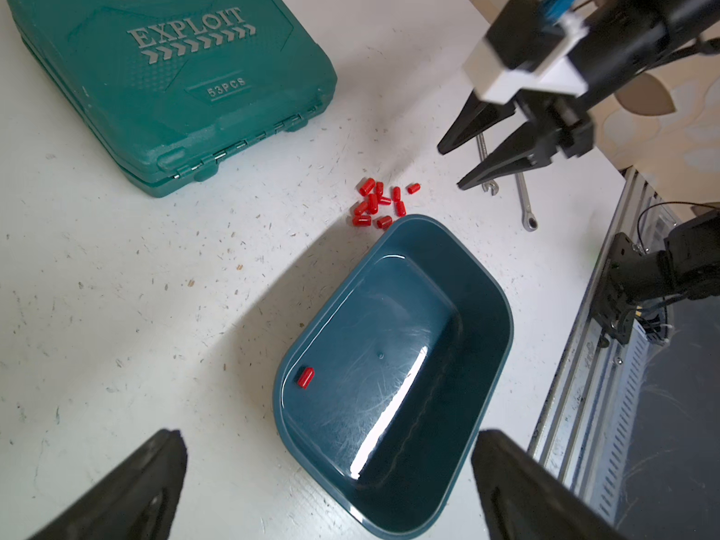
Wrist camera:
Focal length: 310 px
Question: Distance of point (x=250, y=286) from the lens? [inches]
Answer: The camera is 11.2 in from point (x=250, y=286).

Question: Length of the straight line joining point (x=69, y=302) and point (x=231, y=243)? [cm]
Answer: Approximately 13.3 cm.

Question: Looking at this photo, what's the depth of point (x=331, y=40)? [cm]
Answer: Approximately 42.8 cm.

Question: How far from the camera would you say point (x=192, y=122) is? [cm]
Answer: It's 24.8 cm away.

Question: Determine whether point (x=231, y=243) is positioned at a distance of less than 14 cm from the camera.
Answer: nope

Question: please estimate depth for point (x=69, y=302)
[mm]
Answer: It's 218 mm away.

